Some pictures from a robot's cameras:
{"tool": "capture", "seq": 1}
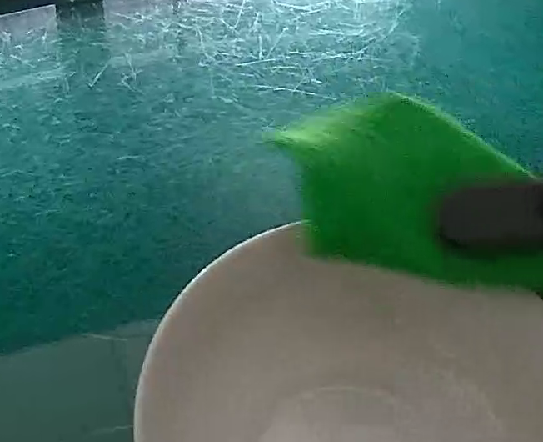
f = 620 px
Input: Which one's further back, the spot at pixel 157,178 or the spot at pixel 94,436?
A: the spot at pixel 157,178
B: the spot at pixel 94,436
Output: A
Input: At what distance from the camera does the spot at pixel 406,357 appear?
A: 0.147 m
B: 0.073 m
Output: A
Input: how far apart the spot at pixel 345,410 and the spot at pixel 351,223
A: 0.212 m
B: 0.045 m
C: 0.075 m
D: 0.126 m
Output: B
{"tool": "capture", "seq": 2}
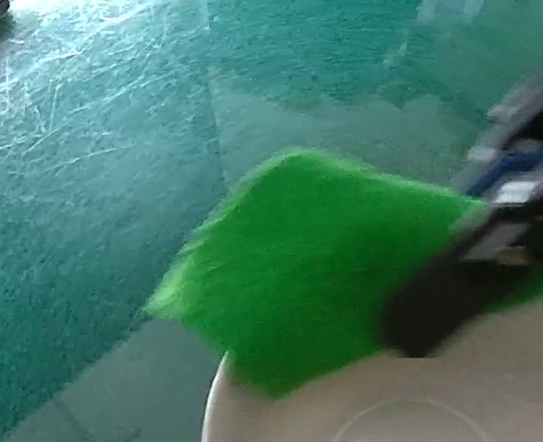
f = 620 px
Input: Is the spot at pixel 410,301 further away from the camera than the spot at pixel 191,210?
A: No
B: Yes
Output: A
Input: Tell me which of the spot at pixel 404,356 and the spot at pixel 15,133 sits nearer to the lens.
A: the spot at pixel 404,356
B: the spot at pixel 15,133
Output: A
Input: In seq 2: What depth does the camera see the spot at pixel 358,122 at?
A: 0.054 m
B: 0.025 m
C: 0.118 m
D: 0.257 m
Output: D
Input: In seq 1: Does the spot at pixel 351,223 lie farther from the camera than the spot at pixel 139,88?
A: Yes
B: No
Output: B
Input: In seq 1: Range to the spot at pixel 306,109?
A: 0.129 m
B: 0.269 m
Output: B
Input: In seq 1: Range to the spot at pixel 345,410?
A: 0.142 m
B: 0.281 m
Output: A
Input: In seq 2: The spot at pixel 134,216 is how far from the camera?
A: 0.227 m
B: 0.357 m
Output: A
